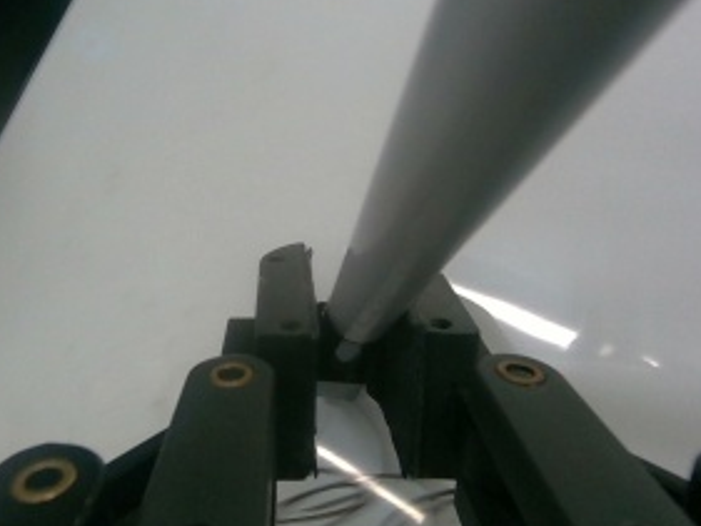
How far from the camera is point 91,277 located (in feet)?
0.552

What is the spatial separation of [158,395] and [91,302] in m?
0.045

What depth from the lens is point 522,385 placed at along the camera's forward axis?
0.236 ft

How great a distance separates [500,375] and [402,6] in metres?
0.120

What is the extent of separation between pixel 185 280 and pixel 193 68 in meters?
0.078

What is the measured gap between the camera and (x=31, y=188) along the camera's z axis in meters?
0.200

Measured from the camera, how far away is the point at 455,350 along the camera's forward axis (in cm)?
7.8

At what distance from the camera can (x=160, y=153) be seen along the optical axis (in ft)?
0.568

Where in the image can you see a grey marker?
(465,170)

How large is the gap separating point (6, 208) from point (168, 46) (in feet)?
0.304

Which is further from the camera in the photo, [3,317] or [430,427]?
[3,317]

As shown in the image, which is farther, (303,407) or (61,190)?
(61,190)

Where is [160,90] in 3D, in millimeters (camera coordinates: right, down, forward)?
(-66, -60, 183)

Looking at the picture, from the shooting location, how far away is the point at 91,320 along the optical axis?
0.533 ft

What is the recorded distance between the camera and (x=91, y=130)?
194 millimetres

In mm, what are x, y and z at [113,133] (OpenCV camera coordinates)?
(-86, -47, 187)

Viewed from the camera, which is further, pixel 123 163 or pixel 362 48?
pixel 123 163

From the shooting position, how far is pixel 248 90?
16.6cm
